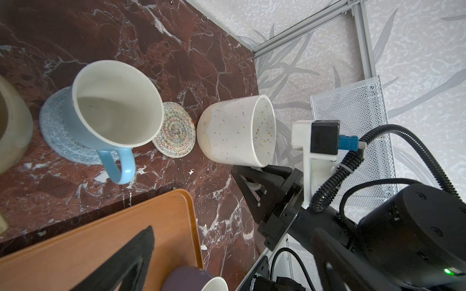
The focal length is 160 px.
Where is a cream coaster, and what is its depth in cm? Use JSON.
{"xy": [176, 136], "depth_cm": 33.4}
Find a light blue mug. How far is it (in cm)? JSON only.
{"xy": [116, 105], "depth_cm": 23.7}
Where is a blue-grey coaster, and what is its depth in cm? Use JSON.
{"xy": [55, 131], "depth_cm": 19.8}
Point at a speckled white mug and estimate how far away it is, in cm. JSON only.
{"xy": [234, 131], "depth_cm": 19.4}
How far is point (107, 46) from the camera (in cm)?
25.9
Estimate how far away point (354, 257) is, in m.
0.069
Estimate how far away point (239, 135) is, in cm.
19.1
